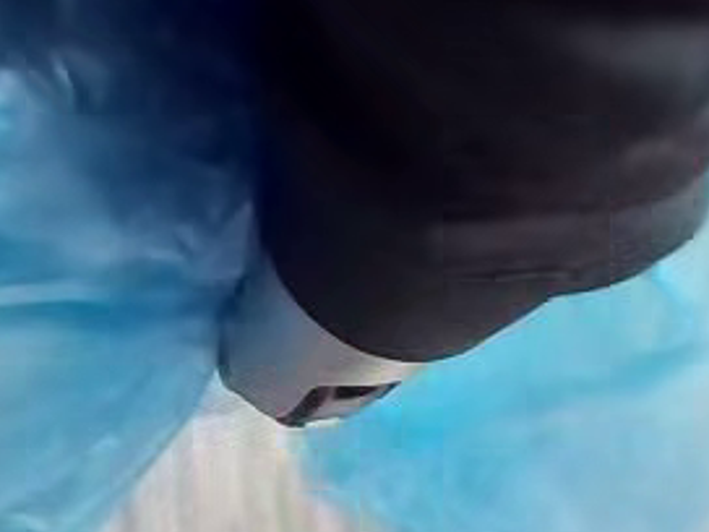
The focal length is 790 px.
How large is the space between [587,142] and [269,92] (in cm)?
3.1

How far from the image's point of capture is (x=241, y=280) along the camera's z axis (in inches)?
4.15

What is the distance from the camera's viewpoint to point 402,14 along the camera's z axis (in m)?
0.057

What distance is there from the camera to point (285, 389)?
11.5 centimetres

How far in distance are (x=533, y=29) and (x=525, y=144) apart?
0.034 feet

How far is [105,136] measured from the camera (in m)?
0.104

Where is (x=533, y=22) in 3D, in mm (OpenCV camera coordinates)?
(12, -16, 53)

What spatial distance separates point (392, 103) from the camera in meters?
0.063

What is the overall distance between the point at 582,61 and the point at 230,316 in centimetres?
7.1

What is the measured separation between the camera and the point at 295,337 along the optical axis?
97 mm

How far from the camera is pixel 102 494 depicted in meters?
0.166

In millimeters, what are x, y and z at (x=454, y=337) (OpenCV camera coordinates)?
(11, 8, 87)

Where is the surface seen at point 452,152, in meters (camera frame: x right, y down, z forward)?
(0.008, -0.009, 0.064)

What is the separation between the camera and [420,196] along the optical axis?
6.8 cm

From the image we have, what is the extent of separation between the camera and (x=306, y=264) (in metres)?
0.083
